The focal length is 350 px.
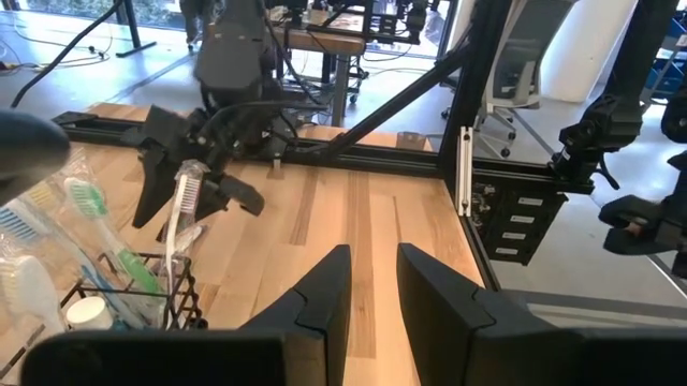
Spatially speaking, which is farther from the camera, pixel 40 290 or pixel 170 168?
pixel 170 168

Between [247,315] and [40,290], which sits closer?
[40,290]

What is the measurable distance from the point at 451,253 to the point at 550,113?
12.466ft

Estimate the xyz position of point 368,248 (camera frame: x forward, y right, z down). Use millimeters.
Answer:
(470, 31, 70)

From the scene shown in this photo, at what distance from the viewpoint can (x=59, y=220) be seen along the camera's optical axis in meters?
0.21

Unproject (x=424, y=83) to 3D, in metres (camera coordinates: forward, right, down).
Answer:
(0.556, 0.126, -0.181)

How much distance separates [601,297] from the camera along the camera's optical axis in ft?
5.20

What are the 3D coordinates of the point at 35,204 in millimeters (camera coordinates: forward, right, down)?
(204, -184, 5)

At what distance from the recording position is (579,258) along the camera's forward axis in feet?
5.88

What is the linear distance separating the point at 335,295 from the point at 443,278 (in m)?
0.03

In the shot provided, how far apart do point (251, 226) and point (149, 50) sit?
4399 millimetres

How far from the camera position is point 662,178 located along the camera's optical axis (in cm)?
268.9

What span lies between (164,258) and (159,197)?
143 mm

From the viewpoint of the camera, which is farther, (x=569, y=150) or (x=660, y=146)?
(x=660, y=146)

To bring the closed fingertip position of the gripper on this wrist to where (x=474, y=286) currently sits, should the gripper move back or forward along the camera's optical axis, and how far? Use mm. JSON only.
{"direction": "back", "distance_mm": 34}

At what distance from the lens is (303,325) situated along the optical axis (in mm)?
59

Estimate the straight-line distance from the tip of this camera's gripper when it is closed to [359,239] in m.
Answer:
0.38

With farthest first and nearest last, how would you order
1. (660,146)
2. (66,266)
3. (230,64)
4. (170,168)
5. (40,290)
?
(660,146)
(170,168)
(230,64)
(66,266)
(40,290)

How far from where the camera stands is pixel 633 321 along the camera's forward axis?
1.48 metres

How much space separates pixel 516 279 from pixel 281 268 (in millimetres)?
1526

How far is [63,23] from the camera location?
13.722 ft

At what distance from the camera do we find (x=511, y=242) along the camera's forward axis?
0.70 meters

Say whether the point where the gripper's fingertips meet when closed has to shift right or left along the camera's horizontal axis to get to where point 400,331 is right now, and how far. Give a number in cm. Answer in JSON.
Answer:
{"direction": "right", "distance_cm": 4.8}

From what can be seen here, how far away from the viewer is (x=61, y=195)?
0.686ft

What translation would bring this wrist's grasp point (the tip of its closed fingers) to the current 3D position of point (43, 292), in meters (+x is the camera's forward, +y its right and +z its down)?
(0.055, -0.154, 0.027)

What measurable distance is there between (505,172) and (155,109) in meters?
0.58

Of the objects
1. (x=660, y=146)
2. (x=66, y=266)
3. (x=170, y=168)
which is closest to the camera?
(x=66, y=266)
